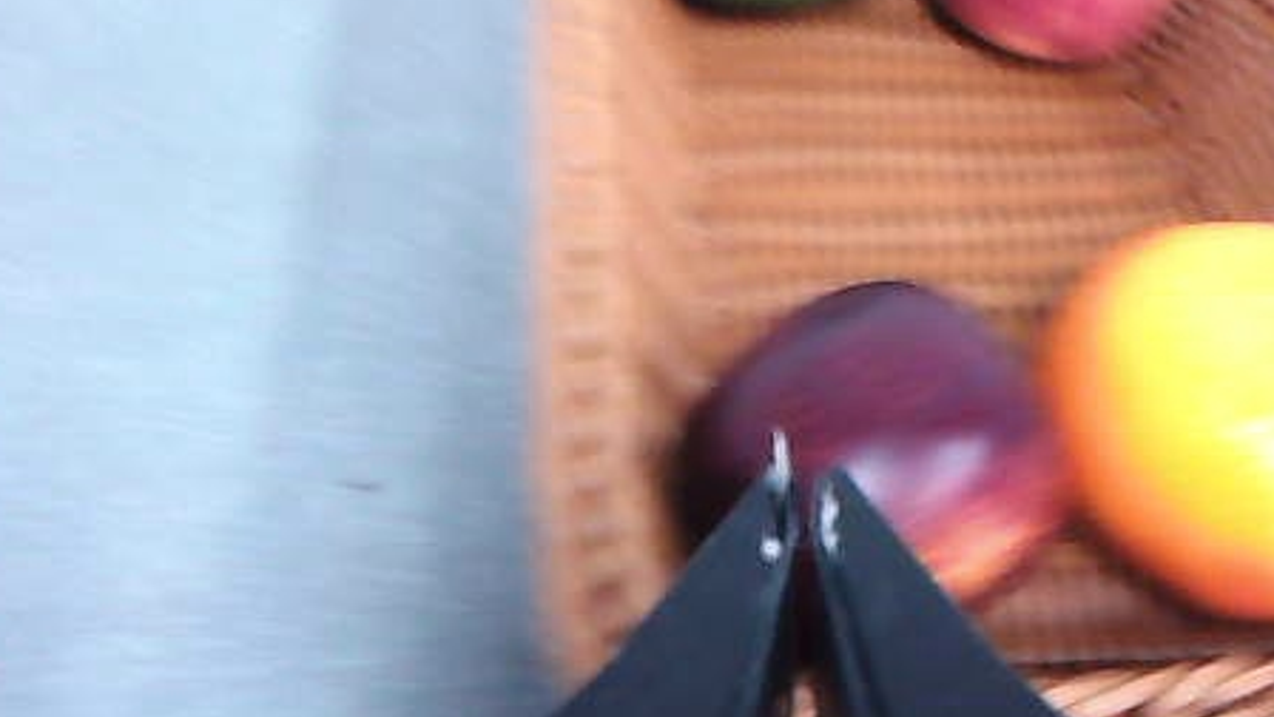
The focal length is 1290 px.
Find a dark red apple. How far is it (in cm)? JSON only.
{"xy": [888, 382], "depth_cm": 21.2}
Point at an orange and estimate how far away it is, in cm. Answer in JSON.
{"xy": [1269, 405], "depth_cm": 22.2}
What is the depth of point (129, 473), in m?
0.26
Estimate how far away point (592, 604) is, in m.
0.19
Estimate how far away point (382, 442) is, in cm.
27.5
